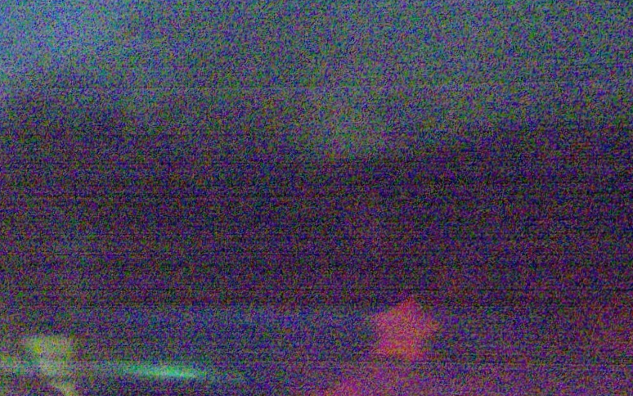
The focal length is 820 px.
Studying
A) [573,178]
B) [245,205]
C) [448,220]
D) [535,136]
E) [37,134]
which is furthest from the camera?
[37,134]

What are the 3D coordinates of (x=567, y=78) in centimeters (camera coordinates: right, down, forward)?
(292, -137, 1106)

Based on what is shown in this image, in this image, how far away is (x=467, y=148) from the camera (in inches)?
529

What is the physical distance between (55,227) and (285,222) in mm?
6091

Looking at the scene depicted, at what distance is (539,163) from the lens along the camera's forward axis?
1224 cm

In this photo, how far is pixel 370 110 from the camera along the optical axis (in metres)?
14.5

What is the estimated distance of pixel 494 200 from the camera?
11.3m

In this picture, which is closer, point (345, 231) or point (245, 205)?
point (345, 231)

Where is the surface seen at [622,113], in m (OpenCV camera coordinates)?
(3.34, -0.88, 10.44)

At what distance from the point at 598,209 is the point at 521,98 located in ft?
5.45

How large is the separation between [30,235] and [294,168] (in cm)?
811

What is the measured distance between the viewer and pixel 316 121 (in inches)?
536

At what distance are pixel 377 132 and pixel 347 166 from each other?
1.61m

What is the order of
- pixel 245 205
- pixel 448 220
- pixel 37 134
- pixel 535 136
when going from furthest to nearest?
1. pixel 37 134
2. pixel 245 205
3. pixel 535 136
4. pixel 448 220

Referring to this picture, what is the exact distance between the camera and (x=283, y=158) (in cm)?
1407

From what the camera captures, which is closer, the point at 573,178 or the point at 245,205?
the point at 573,178

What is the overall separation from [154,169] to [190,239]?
12.0ft

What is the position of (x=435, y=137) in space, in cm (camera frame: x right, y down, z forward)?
(170, -85, 1323)

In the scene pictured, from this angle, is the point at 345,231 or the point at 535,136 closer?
the point at 345,231

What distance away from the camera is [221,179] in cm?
1334

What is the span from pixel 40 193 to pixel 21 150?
128 cm

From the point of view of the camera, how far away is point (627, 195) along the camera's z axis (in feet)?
37.4

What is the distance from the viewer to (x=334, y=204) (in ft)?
39.6
